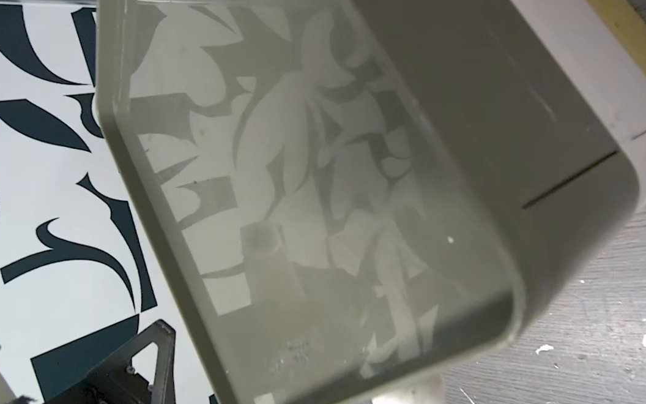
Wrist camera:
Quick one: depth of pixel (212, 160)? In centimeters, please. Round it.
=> 17 centimeters.
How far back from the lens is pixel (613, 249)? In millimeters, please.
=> 242 millimeters.
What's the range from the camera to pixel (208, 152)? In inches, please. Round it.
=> 7 inches.
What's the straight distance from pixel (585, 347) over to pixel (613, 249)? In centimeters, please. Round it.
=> 8 centimeters.
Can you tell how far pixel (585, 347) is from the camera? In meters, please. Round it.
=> 0.27 meters.
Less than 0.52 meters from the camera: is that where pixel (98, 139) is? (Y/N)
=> N.
